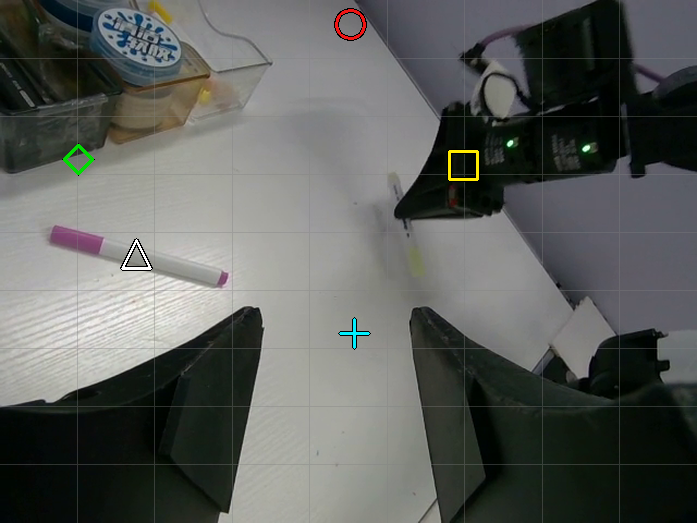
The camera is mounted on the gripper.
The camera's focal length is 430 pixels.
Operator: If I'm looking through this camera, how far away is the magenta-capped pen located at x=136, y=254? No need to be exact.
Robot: 31 cm.
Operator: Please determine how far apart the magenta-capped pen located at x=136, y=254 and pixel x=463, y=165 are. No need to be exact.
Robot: 28 cm.
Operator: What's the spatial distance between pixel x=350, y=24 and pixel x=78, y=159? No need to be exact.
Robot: 53 cm.
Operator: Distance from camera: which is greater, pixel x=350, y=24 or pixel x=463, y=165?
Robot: Pixel x=350, y=24.
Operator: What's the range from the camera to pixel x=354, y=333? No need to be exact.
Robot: 40 cm.
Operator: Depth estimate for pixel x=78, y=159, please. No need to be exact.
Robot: 33 cm.
